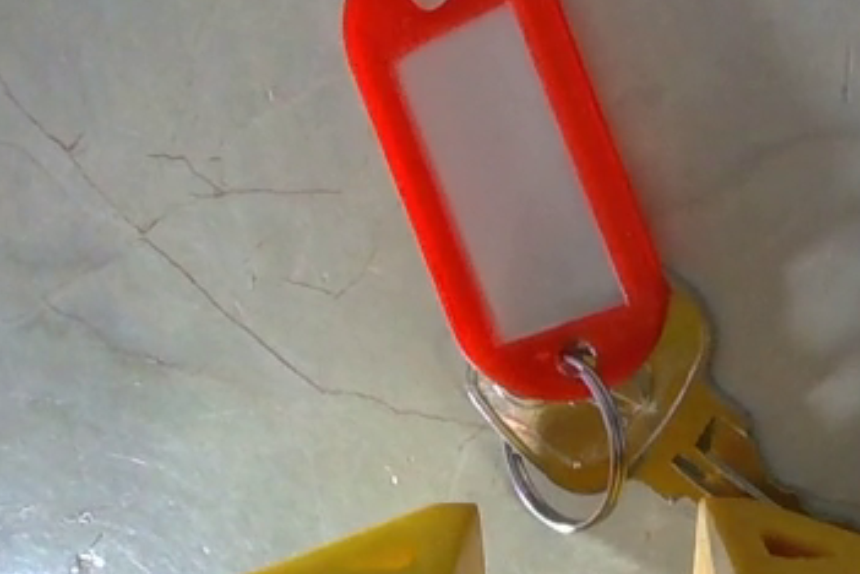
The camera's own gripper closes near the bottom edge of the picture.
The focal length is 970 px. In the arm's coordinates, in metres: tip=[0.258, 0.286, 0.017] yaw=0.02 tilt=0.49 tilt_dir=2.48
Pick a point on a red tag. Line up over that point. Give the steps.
Red tag: pixel (503, 190)
Where the gripper would land: (611, 525)
Offset right in the image ≈ -0.010 m
Offset up in the image ≈ 0.034 m
Image right, in the arm's axes = (cos(yaw), sin(yaw)) = (cos(0.02), sin(0.02)) = (1.000, 0.020)
Image up, in the arm's axes = (-sin(yaw), cos(yaw)) = (-0.020, 1.000)
Move = offset right × image right + offset up × image up = -0.010 × (1.000, 0.020) + 0.034 × (-0.020, 1.000) = (-0.011, 0.034) m
New position = tip + move = (0.258, 0.286) + (-0.011, 0.034) = (0.247, 0.320) m
Length of the move = √((-0.011)² + 0.034²) = 0.036 m
Lined up before moving (within 0.02 m)? 0.036 ≥ 0.02, so no
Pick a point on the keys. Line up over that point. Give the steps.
Keys: pixel (633, 423)
Where the gripper would land: (611, 525)
Offset right in the image ≈ 0.003 m
Offset up in the image ≈ 0.012 m
Image right, in the arm's axes = (cos(yaw), sin(yaw)) = (cos(0.02), sin(0.02)) = (1.000, 0.020)
Image up, in the arm's axes = (-sin(yaw), cos(yaw)) = (-0.020, 1.000)
Move = offset right × image right + offset up × image up = 0.003 × (1.000, 0.020) + 0.012 × (-0.020, 1.000) = (0.003, 0.012) m
New position = tip + move = (0.258, 0.286) + (0.003, 0.012) = (0.261, 0.298) m
Length of the move = √(0.003² + 0.012²) = 0.012 m
Lined up before moving (within 0.02 m)? 0.012 < 0.02, so yes
